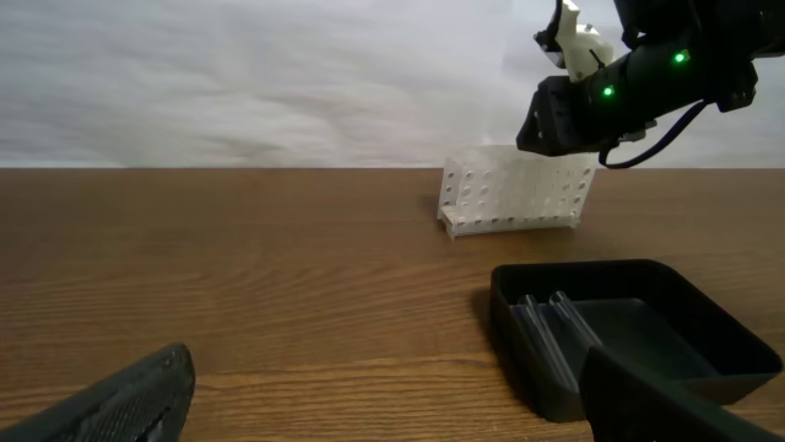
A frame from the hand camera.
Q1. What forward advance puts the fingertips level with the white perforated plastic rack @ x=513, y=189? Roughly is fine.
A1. About 37 cm.

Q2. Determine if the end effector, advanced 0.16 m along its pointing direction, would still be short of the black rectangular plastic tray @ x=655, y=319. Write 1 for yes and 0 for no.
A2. 1

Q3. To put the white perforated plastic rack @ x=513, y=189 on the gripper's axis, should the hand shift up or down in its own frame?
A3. Down.

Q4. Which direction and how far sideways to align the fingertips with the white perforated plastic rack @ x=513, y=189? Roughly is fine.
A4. Right: 14 cm.

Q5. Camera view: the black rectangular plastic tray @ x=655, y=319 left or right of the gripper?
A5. Right.

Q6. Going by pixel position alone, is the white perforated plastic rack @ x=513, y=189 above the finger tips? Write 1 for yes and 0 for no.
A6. 1.

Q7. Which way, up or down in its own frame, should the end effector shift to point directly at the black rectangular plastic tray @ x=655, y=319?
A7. Down.

